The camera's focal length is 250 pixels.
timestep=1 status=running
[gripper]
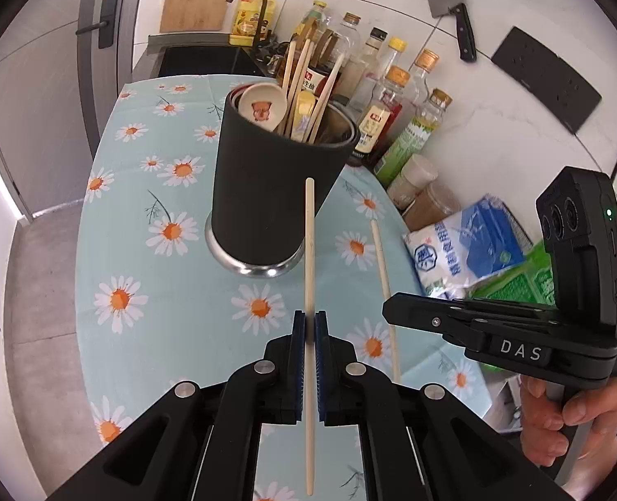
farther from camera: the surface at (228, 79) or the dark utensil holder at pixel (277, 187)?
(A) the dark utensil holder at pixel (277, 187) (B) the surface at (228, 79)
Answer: B
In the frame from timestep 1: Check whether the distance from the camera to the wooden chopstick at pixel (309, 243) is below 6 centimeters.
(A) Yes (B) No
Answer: B
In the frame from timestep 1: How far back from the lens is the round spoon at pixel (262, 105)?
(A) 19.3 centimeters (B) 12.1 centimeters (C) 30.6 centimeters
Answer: A
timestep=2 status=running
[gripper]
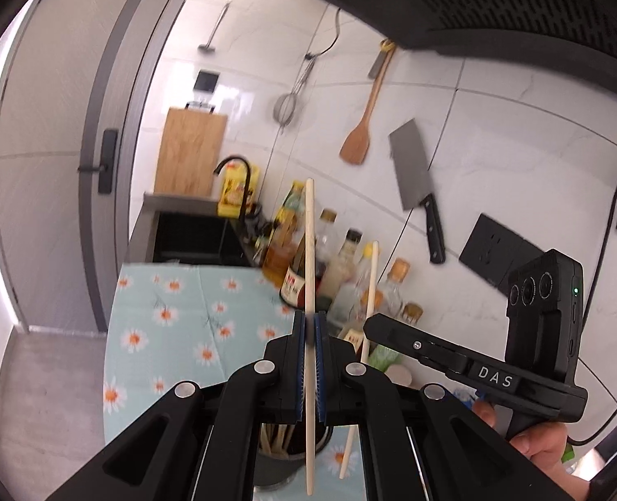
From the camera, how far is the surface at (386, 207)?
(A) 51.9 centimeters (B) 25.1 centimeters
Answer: A
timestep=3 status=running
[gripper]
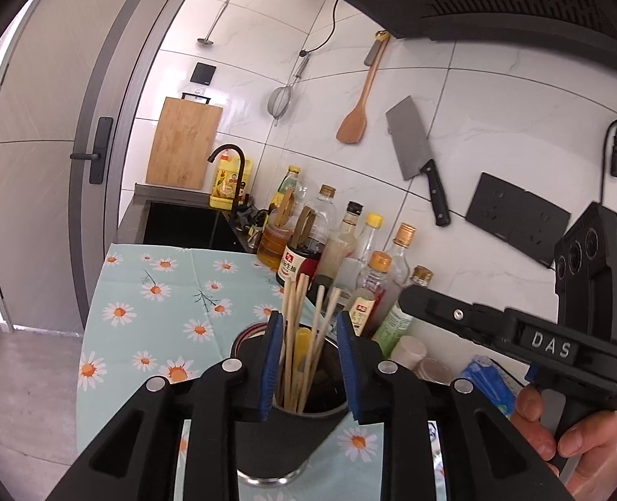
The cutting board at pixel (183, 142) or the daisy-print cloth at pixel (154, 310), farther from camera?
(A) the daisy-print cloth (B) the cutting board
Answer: B
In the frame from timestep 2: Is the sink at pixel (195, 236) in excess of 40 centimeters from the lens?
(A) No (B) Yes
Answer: B
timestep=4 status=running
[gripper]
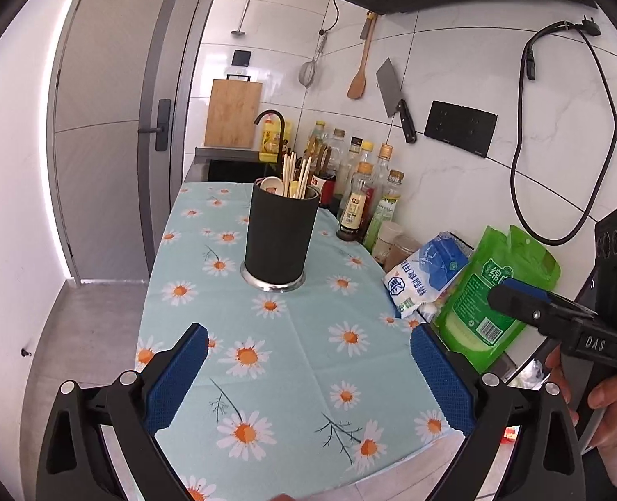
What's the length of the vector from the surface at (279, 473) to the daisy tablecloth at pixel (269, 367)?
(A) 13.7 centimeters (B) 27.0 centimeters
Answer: A
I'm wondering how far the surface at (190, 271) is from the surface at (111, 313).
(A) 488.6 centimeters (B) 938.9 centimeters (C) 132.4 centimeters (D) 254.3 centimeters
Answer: C
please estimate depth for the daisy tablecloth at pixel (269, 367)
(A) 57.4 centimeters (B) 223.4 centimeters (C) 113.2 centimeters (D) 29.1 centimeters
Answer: D
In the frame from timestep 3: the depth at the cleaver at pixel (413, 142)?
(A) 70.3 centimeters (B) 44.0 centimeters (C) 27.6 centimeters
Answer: B
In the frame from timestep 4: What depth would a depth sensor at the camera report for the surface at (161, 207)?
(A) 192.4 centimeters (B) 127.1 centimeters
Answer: B
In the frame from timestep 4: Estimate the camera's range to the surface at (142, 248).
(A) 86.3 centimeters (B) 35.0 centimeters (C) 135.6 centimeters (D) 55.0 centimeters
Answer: C
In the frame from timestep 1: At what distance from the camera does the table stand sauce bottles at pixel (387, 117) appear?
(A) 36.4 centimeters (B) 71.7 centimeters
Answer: A
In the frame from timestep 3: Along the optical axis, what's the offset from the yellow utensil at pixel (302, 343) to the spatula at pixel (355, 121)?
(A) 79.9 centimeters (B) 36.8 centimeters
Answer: B
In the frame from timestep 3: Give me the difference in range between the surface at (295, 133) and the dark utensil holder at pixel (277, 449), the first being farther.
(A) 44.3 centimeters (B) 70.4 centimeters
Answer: B
